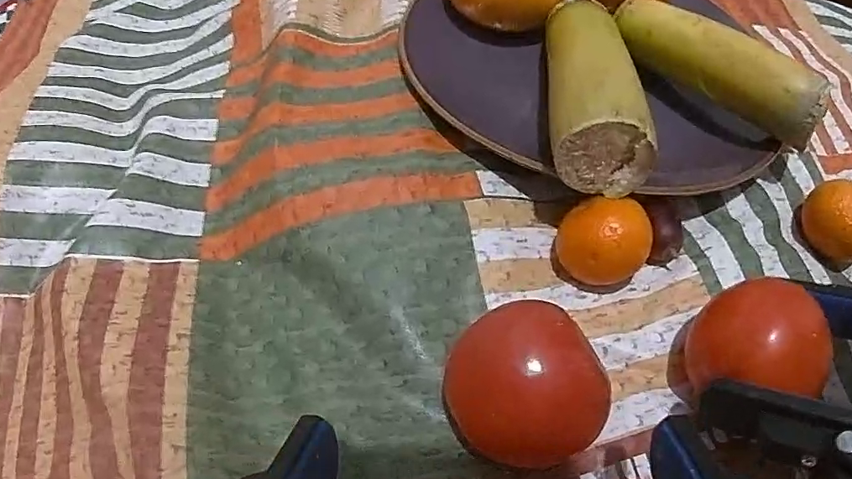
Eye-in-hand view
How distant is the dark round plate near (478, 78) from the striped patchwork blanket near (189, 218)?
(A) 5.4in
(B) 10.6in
A

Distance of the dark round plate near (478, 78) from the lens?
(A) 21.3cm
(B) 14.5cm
A

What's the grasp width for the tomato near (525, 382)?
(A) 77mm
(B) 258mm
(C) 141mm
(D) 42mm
D

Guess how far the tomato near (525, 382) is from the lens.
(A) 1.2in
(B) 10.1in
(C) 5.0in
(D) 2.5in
C

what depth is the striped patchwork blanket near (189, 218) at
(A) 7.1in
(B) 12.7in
A

